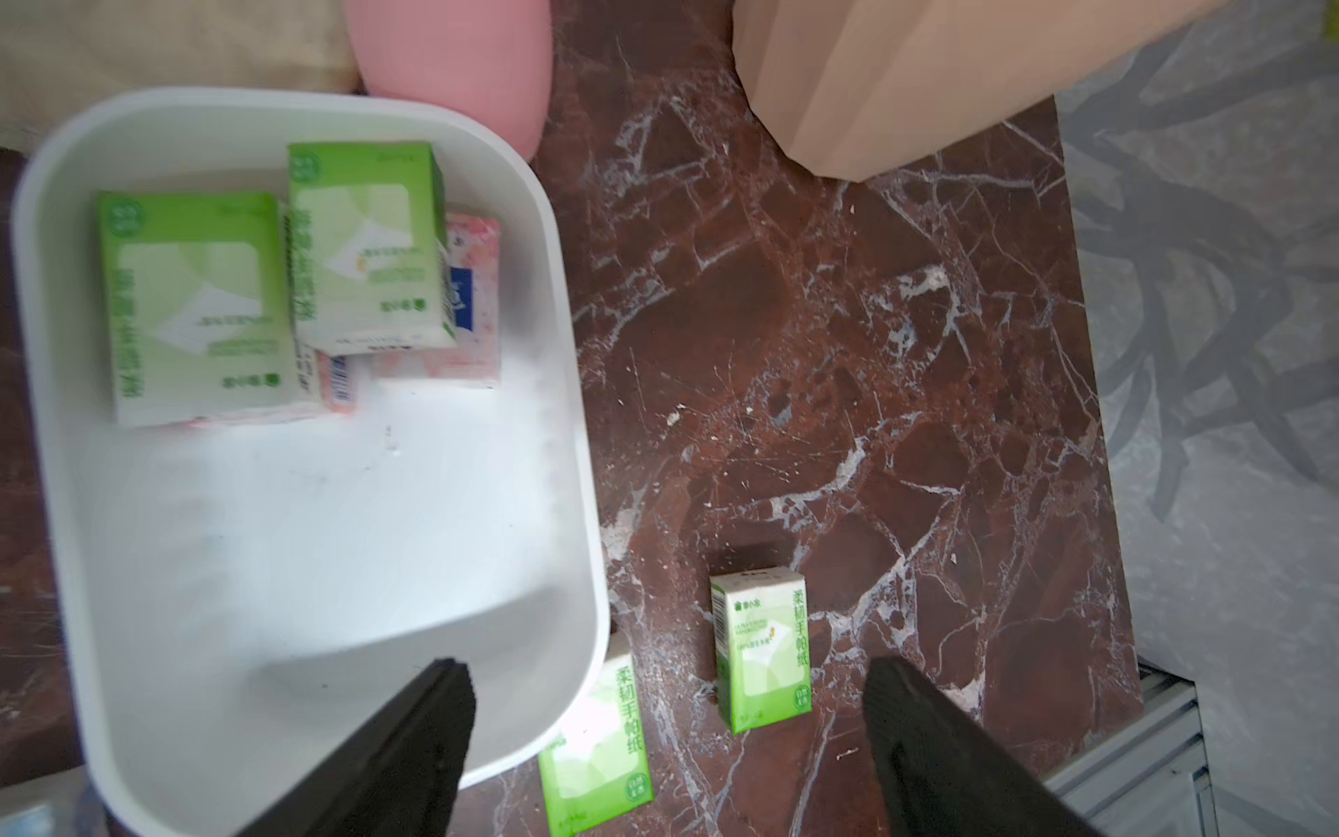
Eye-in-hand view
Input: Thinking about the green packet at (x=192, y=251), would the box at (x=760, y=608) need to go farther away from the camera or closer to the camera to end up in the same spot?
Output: closer
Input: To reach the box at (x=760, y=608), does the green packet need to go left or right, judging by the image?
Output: right
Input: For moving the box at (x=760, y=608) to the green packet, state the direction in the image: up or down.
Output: up
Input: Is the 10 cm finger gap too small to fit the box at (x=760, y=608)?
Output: no
